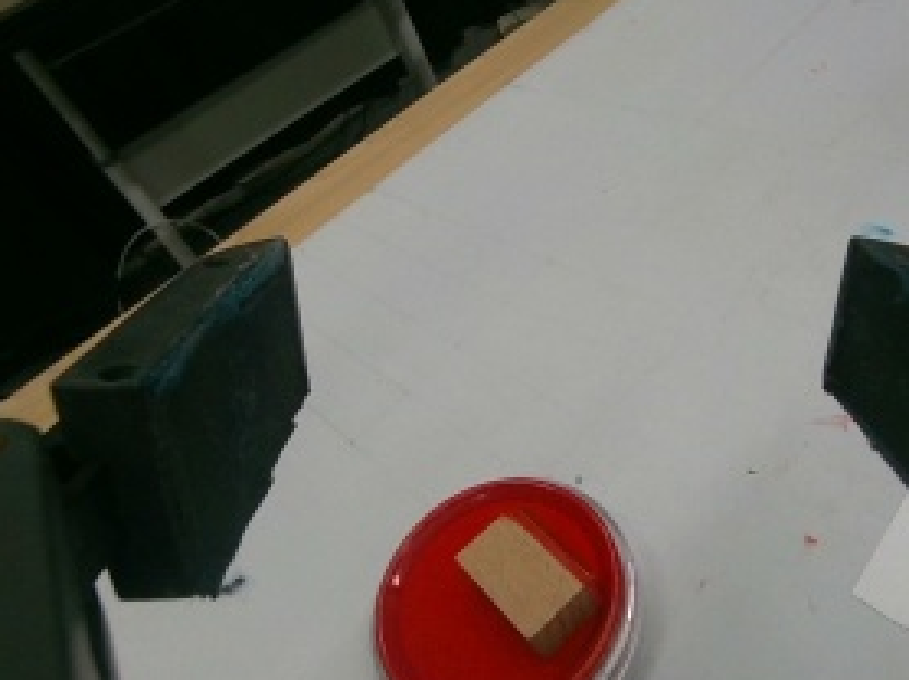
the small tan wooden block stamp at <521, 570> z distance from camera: 19.1 cm
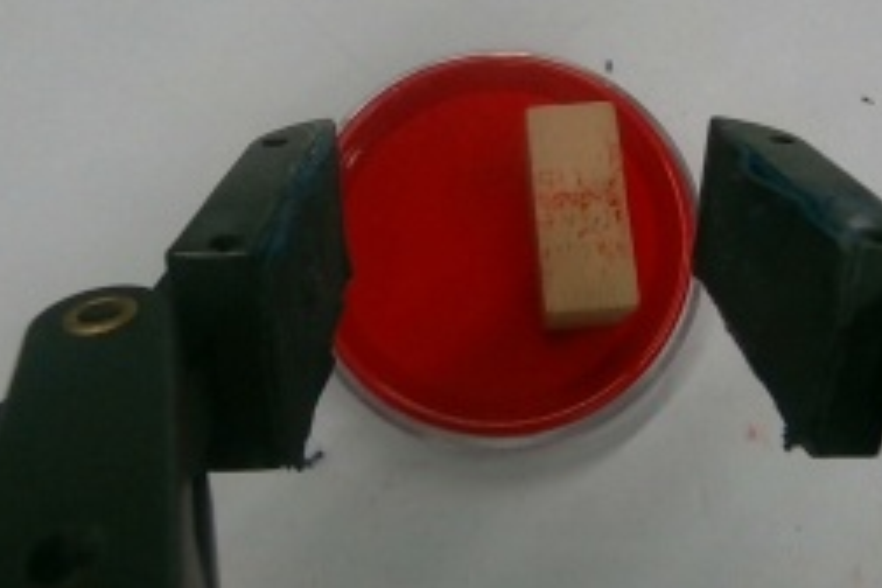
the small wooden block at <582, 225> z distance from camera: 12.8 cm
